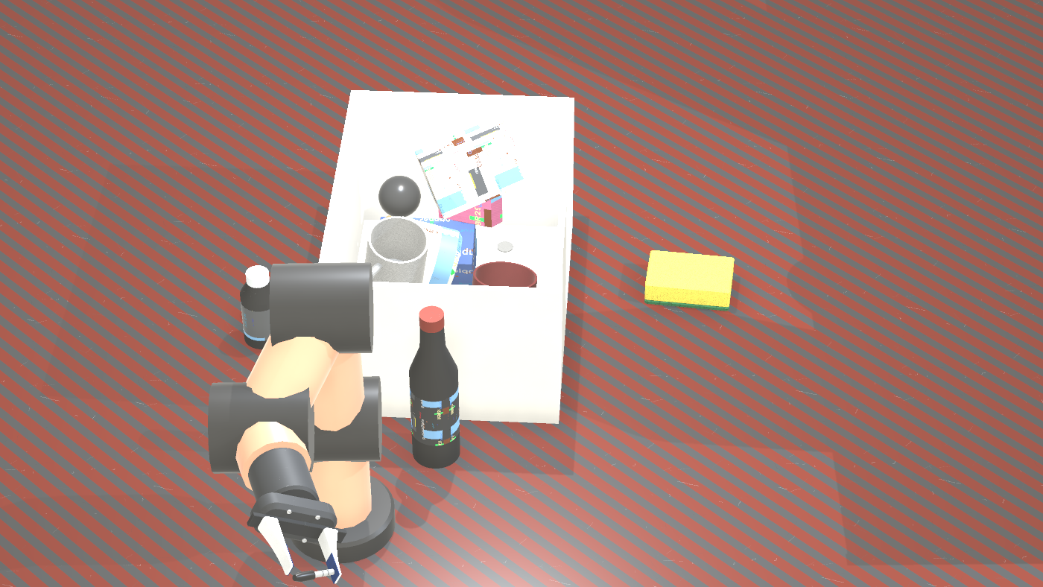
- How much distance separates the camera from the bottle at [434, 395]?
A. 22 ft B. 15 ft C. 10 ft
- C
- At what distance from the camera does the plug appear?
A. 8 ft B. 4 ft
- A
